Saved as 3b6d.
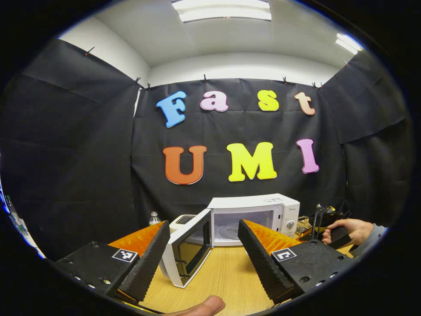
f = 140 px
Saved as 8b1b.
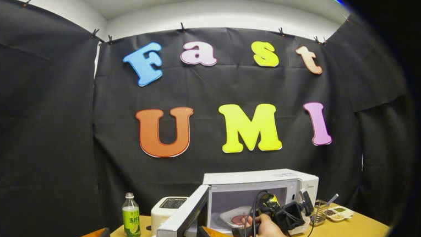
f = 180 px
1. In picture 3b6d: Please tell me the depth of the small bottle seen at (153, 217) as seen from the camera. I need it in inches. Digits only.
21.9
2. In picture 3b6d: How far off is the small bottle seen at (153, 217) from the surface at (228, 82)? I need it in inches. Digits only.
51.2
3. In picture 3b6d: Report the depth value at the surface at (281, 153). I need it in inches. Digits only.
38.1
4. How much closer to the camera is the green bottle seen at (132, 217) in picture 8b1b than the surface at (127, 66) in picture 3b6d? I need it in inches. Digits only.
31.0
